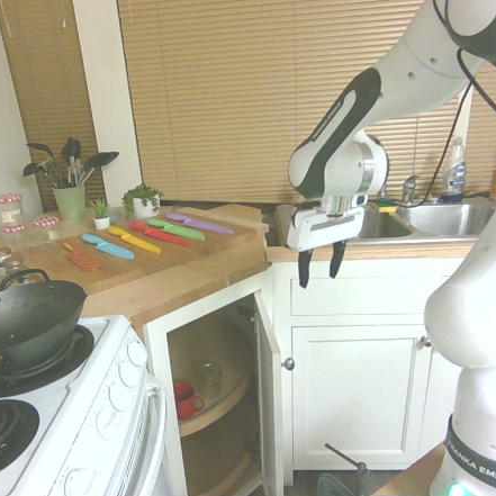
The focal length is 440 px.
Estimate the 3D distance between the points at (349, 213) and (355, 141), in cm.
18.0
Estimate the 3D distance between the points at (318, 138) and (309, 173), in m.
0.059
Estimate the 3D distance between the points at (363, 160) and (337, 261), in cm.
29.4
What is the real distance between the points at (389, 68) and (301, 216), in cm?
33.9
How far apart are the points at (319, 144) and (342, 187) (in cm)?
9.8
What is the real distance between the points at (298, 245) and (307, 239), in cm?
2.5
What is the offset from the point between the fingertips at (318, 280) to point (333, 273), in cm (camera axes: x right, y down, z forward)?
3.6, -1.5, 1.1
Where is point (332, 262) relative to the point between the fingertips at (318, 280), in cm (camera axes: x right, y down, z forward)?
3.3, -4.1, 0.7
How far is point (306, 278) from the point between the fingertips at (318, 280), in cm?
5.7
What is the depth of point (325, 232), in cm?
93.9
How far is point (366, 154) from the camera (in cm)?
78.1
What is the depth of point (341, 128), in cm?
67.7
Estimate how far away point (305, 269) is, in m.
0.966
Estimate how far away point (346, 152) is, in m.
0.777
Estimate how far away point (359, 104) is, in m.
0.639
